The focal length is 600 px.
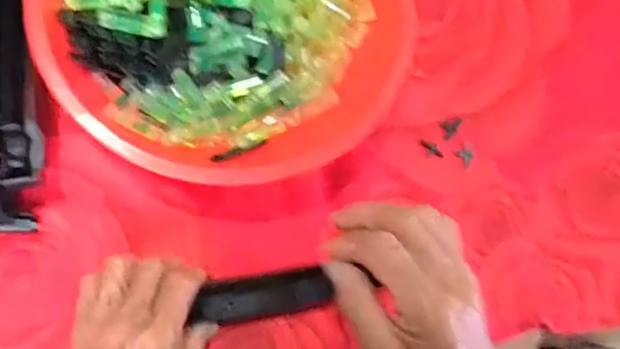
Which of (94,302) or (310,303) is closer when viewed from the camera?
(94,302)

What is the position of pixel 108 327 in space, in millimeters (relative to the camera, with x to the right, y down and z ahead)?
(-114, 87, 333)

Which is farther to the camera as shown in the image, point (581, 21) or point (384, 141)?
point (581, 21)

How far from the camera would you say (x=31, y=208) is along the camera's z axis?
389 mm

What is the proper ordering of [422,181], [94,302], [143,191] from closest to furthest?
[94,302]
[143,191]
[422,181]

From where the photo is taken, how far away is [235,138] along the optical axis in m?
0.41

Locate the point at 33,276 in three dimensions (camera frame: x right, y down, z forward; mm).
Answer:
(-186, 70, 383)

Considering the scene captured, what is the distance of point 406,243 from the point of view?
0.35 meters

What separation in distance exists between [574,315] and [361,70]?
0.24 metres

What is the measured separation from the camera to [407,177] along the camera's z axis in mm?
458

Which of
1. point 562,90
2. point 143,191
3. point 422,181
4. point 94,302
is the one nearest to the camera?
point 94,302

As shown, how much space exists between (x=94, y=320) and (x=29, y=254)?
0.09 m

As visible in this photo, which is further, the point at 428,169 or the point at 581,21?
the point at 581,21

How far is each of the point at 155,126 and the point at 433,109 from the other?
219mm

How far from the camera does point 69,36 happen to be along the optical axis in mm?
377

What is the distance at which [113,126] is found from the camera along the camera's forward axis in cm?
37.2

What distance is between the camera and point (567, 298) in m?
0.49

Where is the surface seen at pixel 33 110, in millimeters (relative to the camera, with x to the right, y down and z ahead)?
(-193, -44, 389)

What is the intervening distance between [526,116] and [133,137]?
1.045ft

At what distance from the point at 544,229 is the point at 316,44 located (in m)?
0.23

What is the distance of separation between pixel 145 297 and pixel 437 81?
11.34 inches

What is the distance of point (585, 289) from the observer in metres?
0.50

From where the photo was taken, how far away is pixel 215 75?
41.5cm
